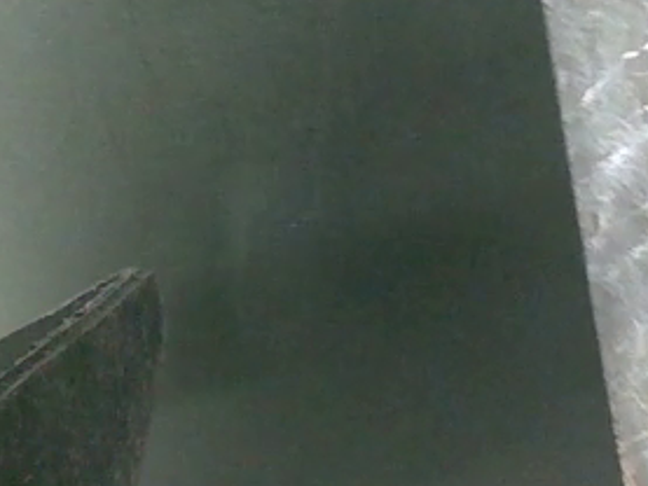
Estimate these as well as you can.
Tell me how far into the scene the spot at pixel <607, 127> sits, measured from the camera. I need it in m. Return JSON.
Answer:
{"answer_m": 0.211}
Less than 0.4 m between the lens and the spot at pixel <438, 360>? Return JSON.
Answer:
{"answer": true}
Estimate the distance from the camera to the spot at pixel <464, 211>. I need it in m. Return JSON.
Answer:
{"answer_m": 0.205}
